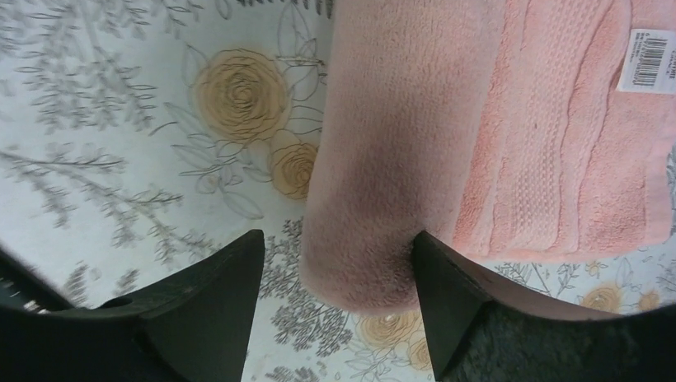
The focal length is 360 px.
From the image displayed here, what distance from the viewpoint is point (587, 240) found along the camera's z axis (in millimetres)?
205

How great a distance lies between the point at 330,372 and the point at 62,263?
0.484 feet

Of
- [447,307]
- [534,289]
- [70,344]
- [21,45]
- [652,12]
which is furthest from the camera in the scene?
[534,289]

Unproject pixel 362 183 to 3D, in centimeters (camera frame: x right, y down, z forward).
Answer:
(0.9, -0.3, 13.4)

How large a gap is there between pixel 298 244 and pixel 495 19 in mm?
130

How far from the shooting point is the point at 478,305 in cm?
7.7

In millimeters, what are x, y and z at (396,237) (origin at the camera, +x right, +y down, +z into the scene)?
(23, 18, 138)

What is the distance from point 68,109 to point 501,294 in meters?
0.162

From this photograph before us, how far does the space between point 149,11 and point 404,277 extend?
0.143 meters

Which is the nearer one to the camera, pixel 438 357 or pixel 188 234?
pixel 438 357

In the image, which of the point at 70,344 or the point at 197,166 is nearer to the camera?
the point at 70,344

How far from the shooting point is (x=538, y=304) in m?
0.074

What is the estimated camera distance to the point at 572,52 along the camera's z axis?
17.9 cm

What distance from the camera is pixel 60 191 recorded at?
14.3 centimetres

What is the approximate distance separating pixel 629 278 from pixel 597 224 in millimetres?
105

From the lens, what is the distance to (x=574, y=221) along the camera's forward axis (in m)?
0.199

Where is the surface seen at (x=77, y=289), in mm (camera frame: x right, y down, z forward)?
(-114, 43, 155)

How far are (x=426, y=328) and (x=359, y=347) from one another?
98mm

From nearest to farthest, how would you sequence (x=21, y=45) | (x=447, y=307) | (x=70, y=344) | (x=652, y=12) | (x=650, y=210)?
1. (x=70, y=344)
2. (x=447, y=307)
3. (x=21, y=45)
4. (x=652, y=12)
5. (x=650, y=210)

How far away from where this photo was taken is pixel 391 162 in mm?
133

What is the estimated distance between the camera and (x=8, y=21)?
0.412ft

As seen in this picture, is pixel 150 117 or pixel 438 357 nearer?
pixel 438 357

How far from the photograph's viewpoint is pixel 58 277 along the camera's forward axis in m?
0.151
